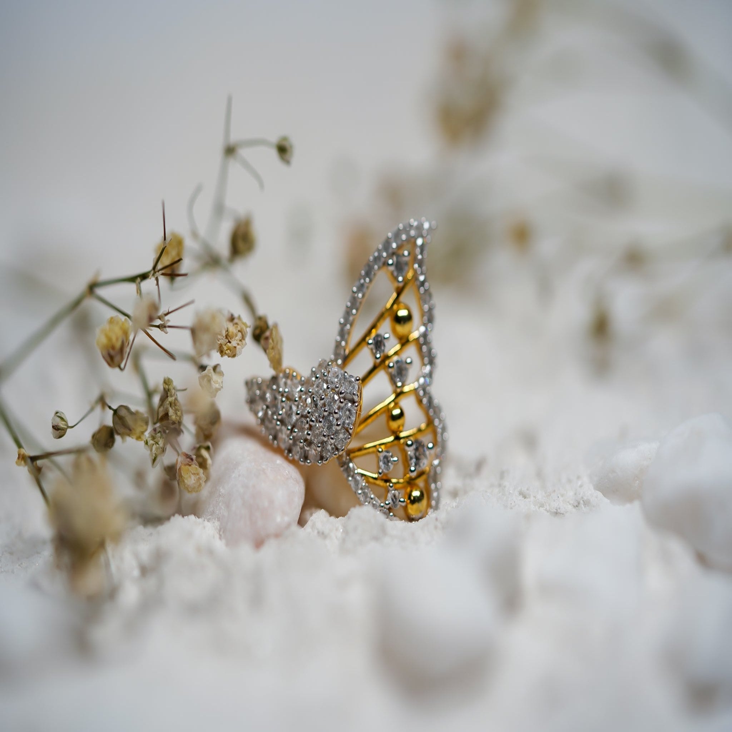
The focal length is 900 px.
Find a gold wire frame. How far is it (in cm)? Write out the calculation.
Pixel: (392, 402)
Edge pixels: (399, 245), (399, 517)
Apparent span = 517 - 245 = 272 px
Physical span ≈ 2.3 cm
Distance = focal length · physical span / apparent span = 900 · 2.3 / 272 = 7.6 cm
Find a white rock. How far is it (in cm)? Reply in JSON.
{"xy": [434, 618], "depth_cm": 5.4}
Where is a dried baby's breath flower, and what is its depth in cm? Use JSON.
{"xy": [85, 523], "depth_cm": 5.5}
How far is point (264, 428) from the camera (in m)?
0.075
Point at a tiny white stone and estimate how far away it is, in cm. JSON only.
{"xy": [252, 492], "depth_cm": 6.7}
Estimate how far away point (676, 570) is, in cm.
6.0
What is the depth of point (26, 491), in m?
0.080
